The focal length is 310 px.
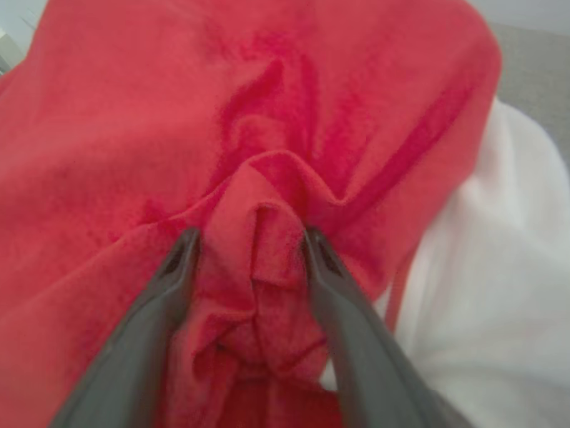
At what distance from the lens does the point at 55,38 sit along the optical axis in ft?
0.468

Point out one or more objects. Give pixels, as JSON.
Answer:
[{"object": "garment", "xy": [97, 146]}]

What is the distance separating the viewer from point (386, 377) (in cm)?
6.3

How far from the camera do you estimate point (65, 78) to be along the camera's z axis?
138 mm

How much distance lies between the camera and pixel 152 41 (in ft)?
0.460

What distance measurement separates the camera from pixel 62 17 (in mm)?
143

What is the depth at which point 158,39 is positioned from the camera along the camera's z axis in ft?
0.461

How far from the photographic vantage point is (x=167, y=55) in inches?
5.53
